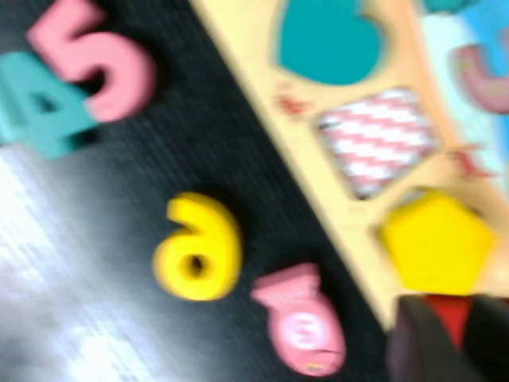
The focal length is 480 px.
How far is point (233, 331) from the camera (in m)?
0.196
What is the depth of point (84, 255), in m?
0.193
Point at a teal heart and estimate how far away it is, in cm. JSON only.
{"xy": [329, 45], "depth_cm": 15.5}
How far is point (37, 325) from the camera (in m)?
0.203
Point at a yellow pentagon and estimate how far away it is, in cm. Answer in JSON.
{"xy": [439, 243], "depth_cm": 16.4}
